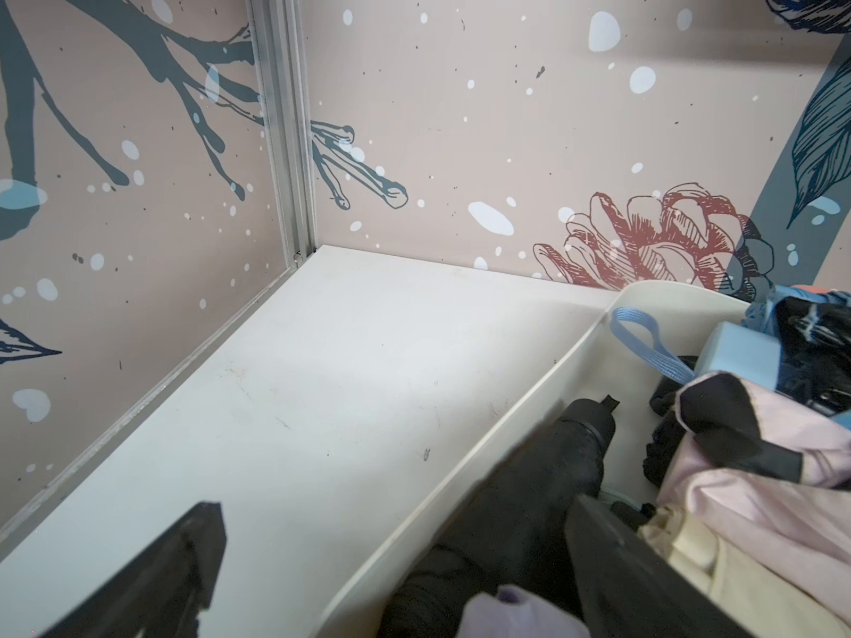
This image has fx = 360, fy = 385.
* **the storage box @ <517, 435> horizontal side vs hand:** right
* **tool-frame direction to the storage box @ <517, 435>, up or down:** down
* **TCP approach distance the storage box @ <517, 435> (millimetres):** 74
